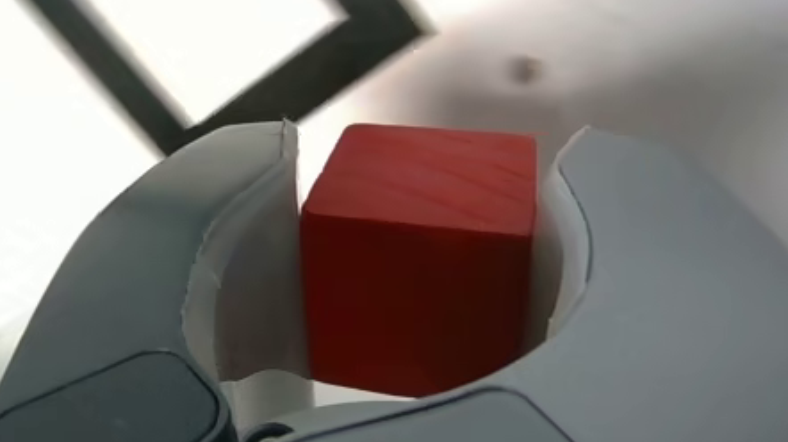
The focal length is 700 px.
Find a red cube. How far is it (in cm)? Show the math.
Position in the image: (416, 220)
Edges: (302, 254), (528, 269)
Apparent span = √((528 − 302)² + (269 − 254)²) = 226 px
Actual span ≈ 3.6 cm
Depth = focal length × actual span / apparent span = 700 × 3.6 / 226 = 11.2 cm
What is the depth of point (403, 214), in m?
0.112
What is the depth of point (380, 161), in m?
0.127
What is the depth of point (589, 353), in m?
0.066
